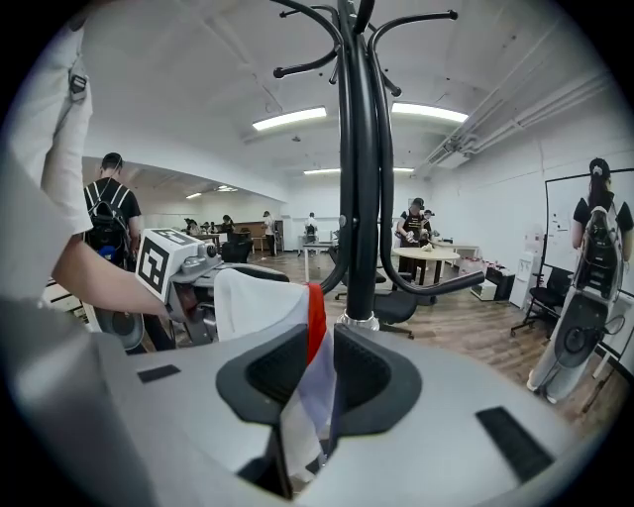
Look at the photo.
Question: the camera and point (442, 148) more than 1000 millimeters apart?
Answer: Yes

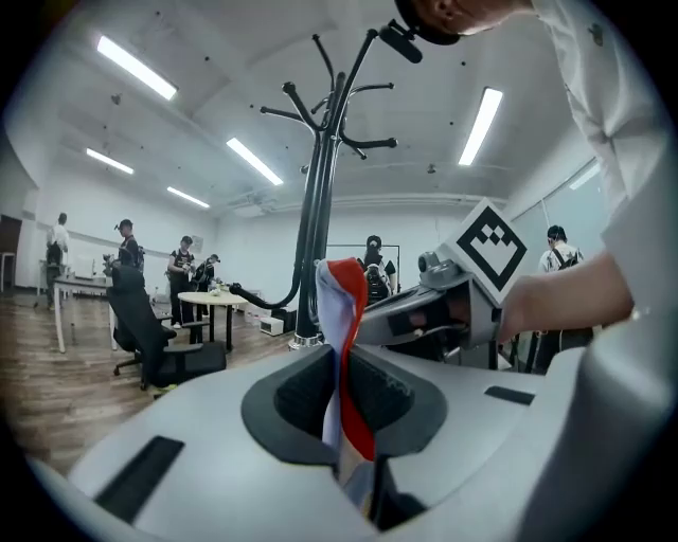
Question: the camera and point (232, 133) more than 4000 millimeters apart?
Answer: No

